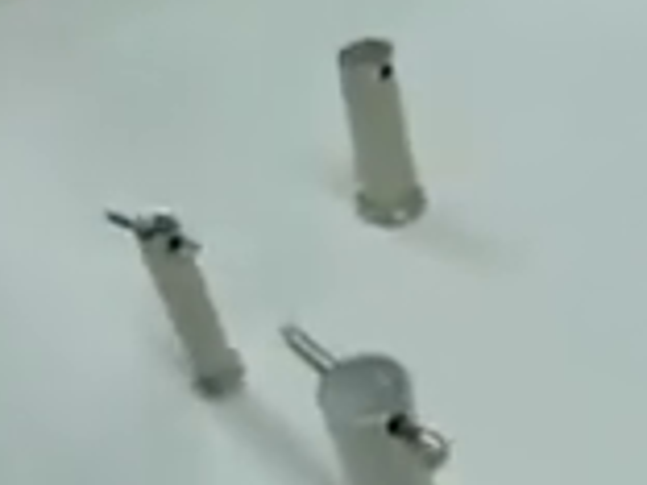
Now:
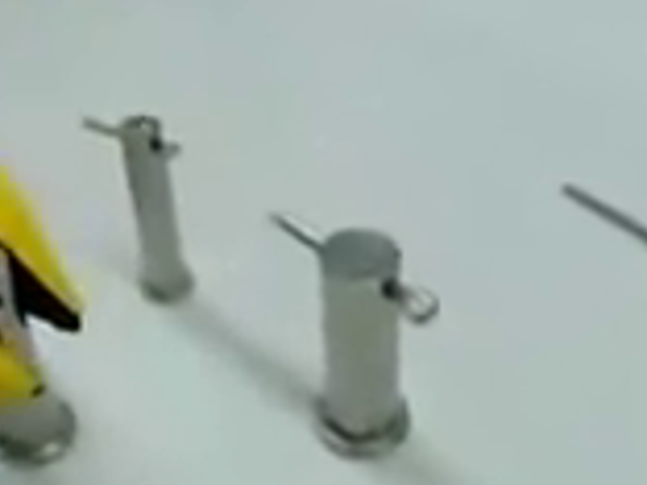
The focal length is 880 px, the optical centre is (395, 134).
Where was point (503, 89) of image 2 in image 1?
[603, 118]
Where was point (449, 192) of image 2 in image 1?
[533, 252]
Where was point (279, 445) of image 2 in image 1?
out of view
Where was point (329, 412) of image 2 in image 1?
out of view
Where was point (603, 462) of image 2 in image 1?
out of view
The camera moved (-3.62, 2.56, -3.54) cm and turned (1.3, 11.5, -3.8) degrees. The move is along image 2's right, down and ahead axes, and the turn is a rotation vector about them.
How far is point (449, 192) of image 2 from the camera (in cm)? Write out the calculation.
In image 1: (533, 252)
Lens distortion: small
Without the rotation = (533, 252) rotated by (-1.3, -11.5, 3.8) degrees = (347, 274)
Shift in x = 347 - 449 = -102 px
Pixels from centre = 347 - 395 = -48 px
Depth = (focal length * move right - pixels from centre * move ahead) / shift = (880 * (-3.62) - (-48) * (-3.54)) / (-102) = (-3185.6 - 169.92) / (-102) = -3355.52 / (-102) = 32.9 cm
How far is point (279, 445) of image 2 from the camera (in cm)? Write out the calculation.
In image 1: out of view, so can't triangulate
Estimated depth: about 23.2 cm
